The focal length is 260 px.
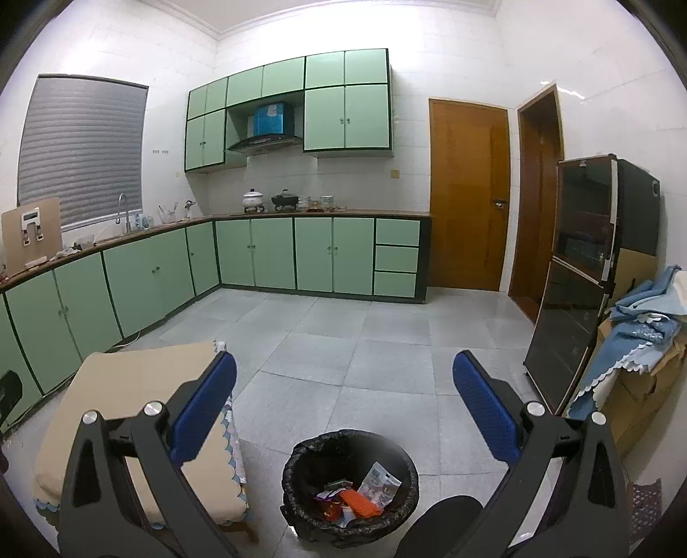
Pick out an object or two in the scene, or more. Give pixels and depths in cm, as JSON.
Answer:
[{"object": "trash", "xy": [361, 498], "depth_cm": 58.0}]

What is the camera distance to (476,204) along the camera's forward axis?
92.71 inches

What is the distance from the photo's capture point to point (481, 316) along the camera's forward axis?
2005 millimetres

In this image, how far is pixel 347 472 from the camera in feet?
2.190

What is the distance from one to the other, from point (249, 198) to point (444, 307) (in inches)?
85.29

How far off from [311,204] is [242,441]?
1.988m

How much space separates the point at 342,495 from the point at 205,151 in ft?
10.081

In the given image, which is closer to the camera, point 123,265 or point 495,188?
point 123,265

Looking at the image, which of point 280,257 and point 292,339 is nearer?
point 292,339

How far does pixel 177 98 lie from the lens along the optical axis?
198.8 centimetres

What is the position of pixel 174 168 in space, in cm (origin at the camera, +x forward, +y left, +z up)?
(228.4, 190.5, 124.8)

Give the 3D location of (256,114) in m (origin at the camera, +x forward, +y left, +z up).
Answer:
(2.223, 0.929, 1.722)

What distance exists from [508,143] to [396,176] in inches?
51.20

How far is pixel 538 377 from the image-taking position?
1.046 metres

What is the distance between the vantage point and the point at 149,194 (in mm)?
2003

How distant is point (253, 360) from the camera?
4.833 feet

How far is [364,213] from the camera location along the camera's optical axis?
83.64 inches

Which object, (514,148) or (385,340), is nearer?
(385,340)
